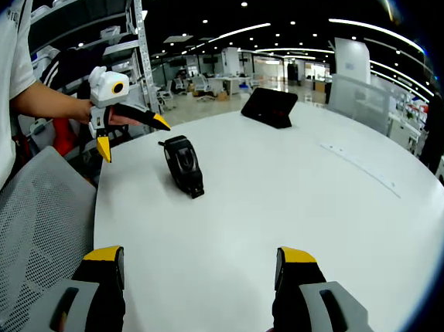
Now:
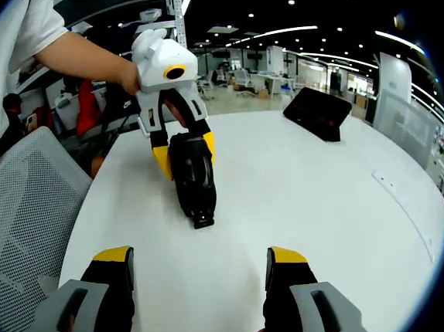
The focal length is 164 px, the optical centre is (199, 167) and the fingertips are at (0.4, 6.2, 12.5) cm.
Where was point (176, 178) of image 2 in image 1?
[172, 169]
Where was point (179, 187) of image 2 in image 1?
[175, 174]
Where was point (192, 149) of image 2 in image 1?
[182, 145]
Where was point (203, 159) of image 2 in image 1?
[190, 151]
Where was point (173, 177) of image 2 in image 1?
[171, 167]
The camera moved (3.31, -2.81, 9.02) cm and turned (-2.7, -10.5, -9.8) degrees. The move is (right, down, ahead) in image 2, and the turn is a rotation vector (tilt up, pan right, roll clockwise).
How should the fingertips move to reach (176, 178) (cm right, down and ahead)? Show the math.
Match in image 1: (172, 169)
Lens distortion: small
Corrected for the turn = (172, 169) rotated by (2.7, 10.5, 9.8) degrees = (203, 159)
Parallax in x = 203 - 176 = 27 px
Pixels from centre = 203 - 199 = 4 px
Depth = (focal length * move right - pixels from centre * move ahead) / parallax = (164 * 3.31 - 4 * 9.02) / 27 = (542.84 - 36.08) / 27 = 506.76 / 27 = 18.8 cm
Right of the camera = (x - centre x) * depth / focal length = (176 - 199) * 18.8 / 164 = -2.6 cm
Down from the camera = (y - centre y) * depth / focal length = (178 - 167) * 18.8 / 164 = 1.3 cm
From the fingertips = (right, down, depth) - fingertips = (-2.6, 1.3, 18.8) - (0.4, 6.2, 12.5) = (-3.0, -4.9, 6.3) cm
Would closing now pinch that exact spot? no
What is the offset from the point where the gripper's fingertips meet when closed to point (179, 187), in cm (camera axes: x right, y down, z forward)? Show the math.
Match in image 1: (175, 174)
Lens distortion: small
Corrected for the turn = (175, 174) rotated by (2.7, 10.5, 9.8) degrees = (205, 165)
Parallax in x = 205 - 179 = 26 px
Pixels from centre = 205 - 199 = 6 px
Depth = (focal length * move right - pixels from centre * move ahead) / parallax = (164 * 3.31 - 6 * 9.02) / 26 = (542.84 - 54.12) / 26 = 488.72 / 26 = 18.8 cm
Right of the camera = (x - centre x) * depth / focal length = (179 - 199) * 18.8 / 164 = -2.3 cm
Down from the camera = (y - centre y) * depth / focal length = (187 - 167) * 18.8 / 164 = 2.3 cm
From the fingertips = (right, down, depth) - fingertips = (-2.3, 2.3, 18.8) - (0.4, 6.2, 12.5) = (-2.7, -3.9, 6.3) cm
Would closing now pinch that exact spot? no
